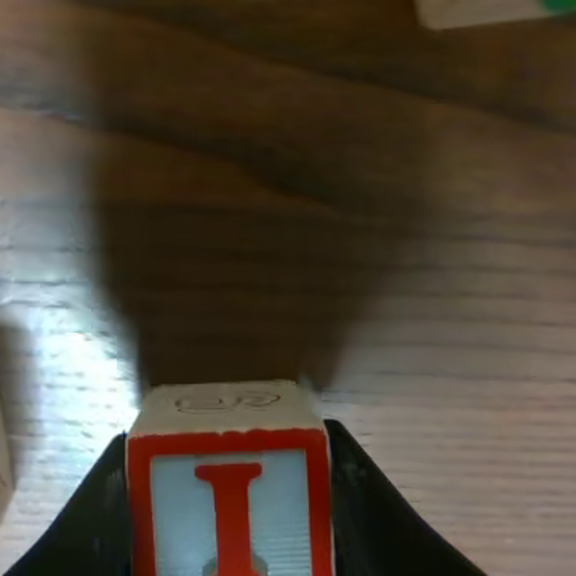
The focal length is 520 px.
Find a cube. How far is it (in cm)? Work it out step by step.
Location: (228, 442)
Opposite edges: (128, 478), (330, 478)
Apparent size = 330 - 128 = 202 px
Real size ≈ 3.0 cm
Distance from the camera = focal length × real size / apparent size = 520 × 3.0 / 202 = 7.7 cm
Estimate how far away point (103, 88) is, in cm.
8.2
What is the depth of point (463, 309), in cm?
10.0
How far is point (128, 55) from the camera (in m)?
0.08
